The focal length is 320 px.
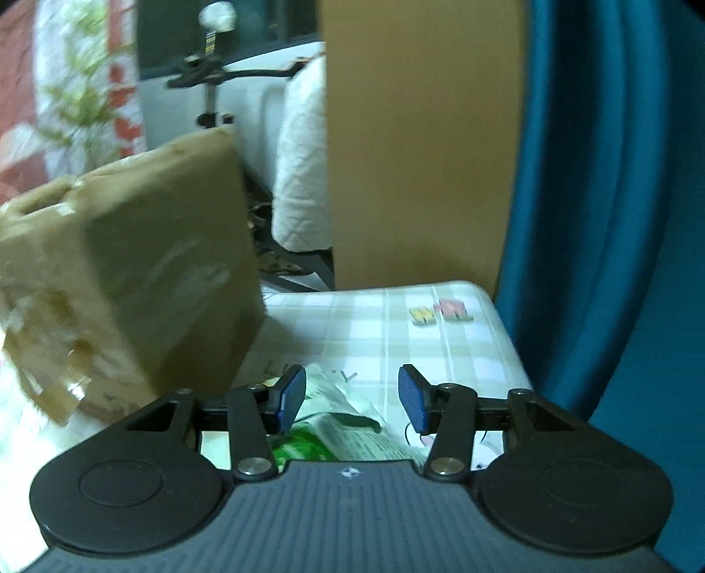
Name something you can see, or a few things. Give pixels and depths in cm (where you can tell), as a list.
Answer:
- green-and-white snack packet (348, 426)
- checked bench (397, 326): 33.8 cm

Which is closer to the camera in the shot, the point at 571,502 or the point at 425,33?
the point at 571,502

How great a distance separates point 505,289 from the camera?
1.481ft

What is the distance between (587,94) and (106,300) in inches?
18.62

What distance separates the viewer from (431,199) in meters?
0.469

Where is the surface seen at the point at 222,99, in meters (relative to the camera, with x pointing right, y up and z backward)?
(-0.622, 0.949, -1.356)

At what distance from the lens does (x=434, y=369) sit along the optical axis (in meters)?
0.284

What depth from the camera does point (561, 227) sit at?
13.32 inches

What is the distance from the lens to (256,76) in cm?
114.7

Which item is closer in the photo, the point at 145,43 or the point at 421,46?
the point at 421,46

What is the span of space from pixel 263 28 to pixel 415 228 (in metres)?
1.503

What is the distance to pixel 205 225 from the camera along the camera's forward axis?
253mm

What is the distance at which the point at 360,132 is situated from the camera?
47.3 centimetres

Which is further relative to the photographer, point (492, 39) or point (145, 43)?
point (145, 43)

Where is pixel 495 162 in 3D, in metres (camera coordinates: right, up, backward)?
(0.199, 0.172, -0.387)

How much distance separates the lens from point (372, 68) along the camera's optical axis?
0.404 meters

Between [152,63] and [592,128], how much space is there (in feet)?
6.166

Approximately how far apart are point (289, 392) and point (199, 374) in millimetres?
188
